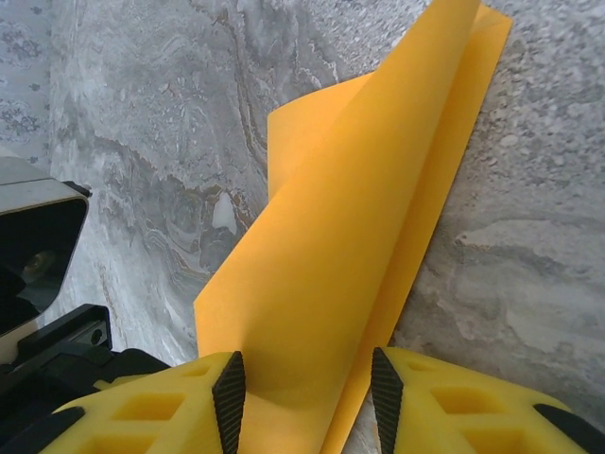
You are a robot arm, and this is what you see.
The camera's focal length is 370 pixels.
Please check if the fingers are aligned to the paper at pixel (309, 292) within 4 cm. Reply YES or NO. YES
